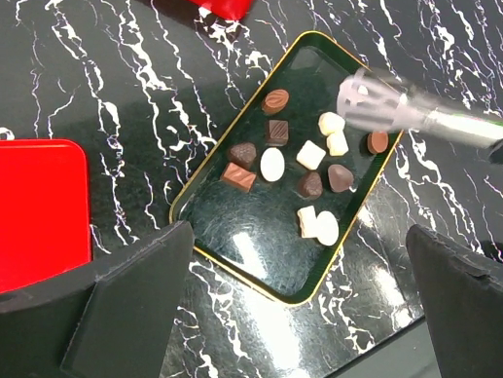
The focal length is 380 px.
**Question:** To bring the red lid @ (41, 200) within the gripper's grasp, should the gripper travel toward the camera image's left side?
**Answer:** yes

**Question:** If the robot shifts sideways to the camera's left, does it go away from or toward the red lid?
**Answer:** toward

